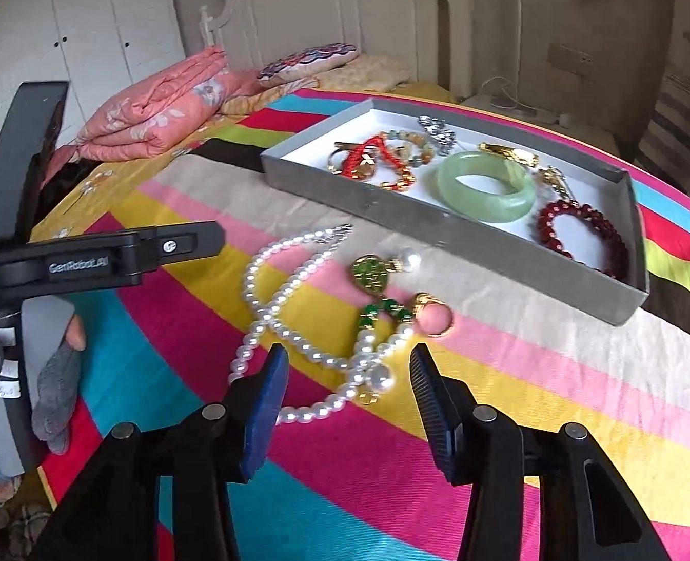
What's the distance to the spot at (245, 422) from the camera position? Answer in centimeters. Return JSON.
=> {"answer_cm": 7.2}
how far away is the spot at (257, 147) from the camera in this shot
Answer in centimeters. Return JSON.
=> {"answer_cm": 33.5}
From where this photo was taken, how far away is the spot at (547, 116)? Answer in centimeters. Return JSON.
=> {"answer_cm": 71.5}
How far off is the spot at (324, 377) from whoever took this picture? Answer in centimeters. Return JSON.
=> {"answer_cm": 14.4}
